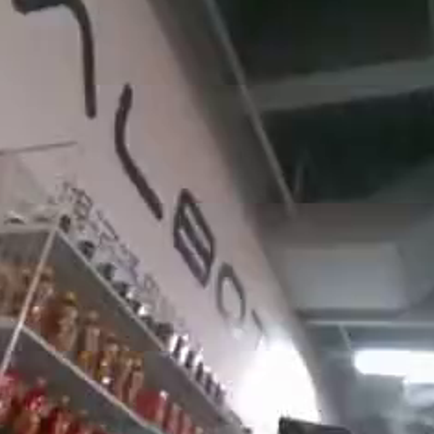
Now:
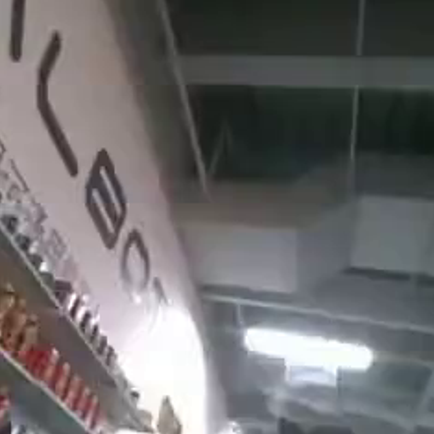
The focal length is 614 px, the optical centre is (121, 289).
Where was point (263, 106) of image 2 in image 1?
[341, 122]
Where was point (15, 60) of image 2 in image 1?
[92, 116]
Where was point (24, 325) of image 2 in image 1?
[130, 371]
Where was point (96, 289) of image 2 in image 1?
[196, 327]
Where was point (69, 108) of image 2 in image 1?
[147, 154]
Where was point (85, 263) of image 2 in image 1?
[182, 302]
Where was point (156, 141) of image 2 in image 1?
[236, 173]
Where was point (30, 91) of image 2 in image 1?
[109, 144]
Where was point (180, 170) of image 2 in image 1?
[264, 199]
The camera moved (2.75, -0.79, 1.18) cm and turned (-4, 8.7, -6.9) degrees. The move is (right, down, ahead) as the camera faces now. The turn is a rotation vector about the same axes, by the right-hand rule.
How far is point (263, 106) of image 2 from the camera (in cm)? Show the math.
Same point in image 1: (341, 122)
Lens distortion: small
With the camera's turn undone = (341, 122) rotated by (4, -8.7, 6.9) degrees = (264, 105)
Parallax in x = 264 - 263 = 1 px, too small to triangulate
Depth by eye ~ 558.2 cm
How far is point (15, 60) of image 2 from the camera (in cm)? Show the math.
Same point in image 1: (92, 116)
Lens distortion: small
With the camera's turn undone = (92, 116) rotated by (4, -8.7, 6.9) degrees = (20, 57)
Parallax in x = 20 - 15 = 5 px, too small to triangulate
Depth by eye ~ 307.9 cm
